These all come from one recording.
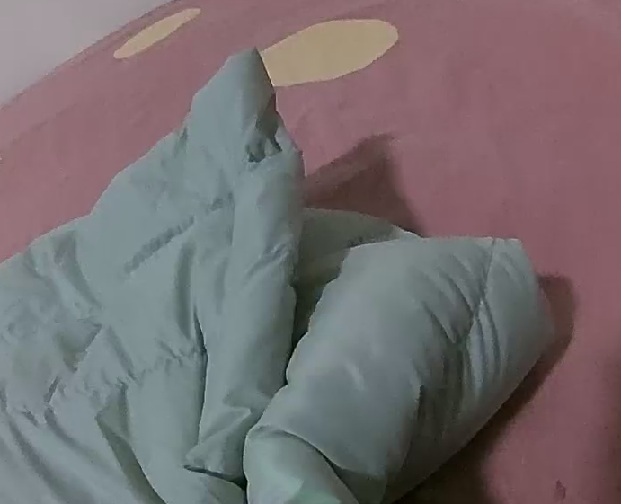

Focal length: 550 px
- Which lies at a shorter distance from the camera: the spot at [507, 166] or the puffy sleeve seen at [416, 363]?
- The puffy sleeve seen at [416, 363] is in front.
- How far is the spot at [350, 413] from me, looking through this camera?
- It's about 104 mm away.
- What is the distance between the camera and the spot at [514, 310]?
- The spot at [514, 310] sits about 128 mm away.
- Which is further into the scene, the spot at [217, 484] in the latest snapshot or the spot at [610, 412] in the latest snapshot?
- The spot at [610, 412] in the latest snapshot is the farther one.
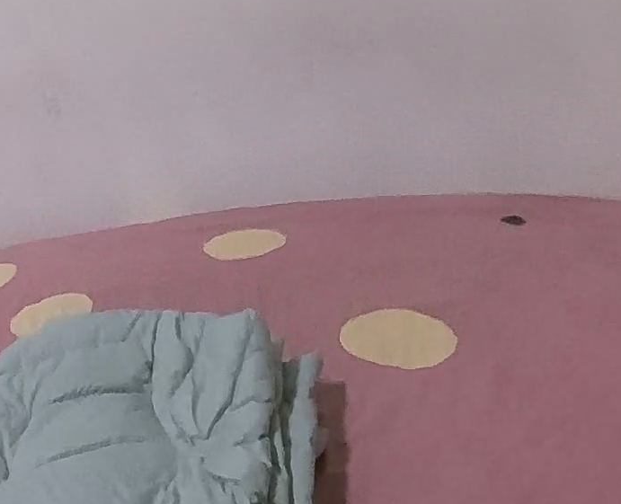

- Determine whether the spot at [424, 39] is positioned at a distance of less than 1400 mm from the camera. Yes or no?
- yes
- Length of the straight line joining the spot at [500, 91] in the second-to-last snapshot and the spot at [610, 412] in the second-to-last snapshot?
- I get 169 mm.
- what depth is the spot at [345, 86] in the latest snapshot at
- Its depth is about 832 mm.
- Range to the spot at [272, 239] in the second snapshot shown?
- 749 mm or so.
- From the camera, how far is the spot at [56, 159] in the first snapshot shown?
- Close to 423 mm.
